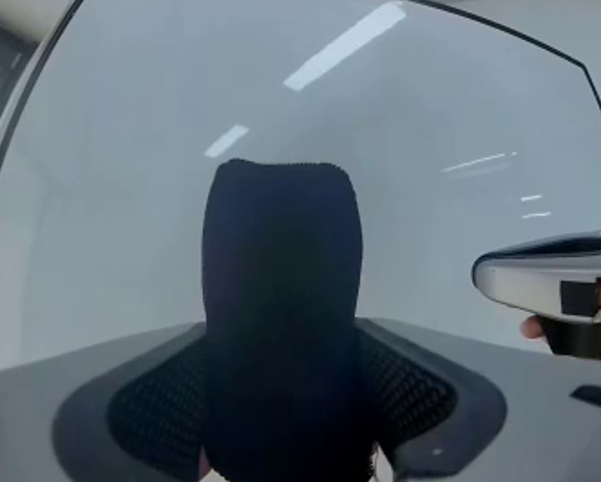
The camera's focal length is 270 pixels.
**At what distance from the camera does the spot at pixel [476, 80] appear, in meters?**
0.357 m

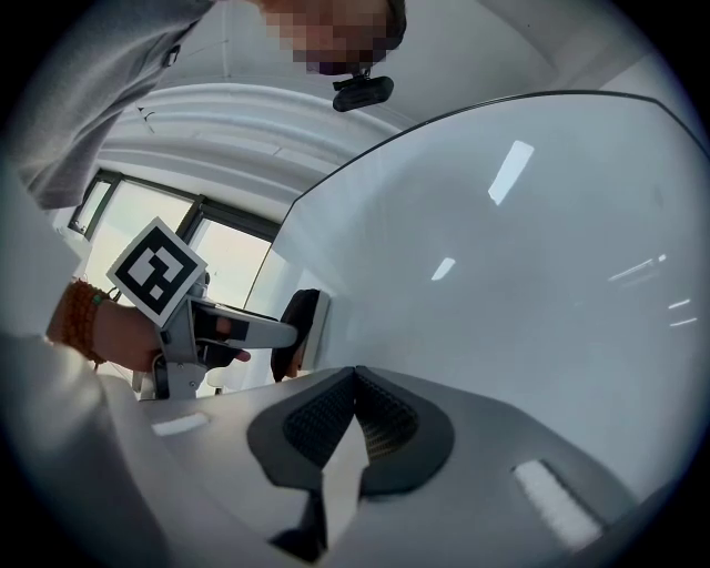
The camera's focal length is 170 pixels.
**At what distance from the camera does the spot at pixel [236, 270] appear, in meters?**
1.073 m

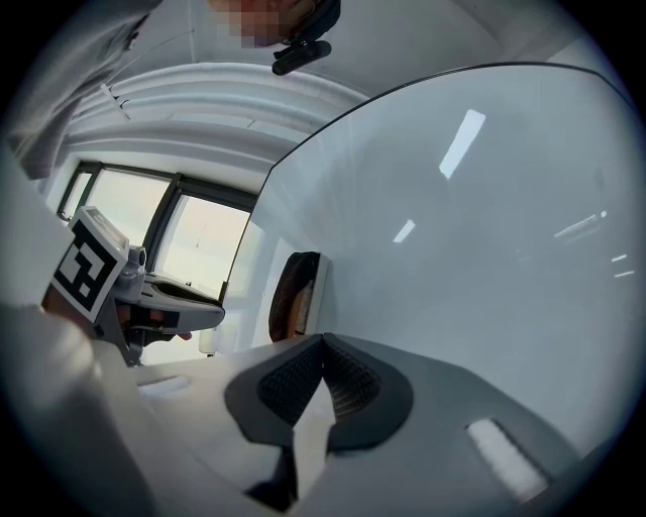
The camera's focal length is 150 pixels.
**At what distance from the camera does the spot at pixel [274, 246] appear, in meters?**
0.357 m

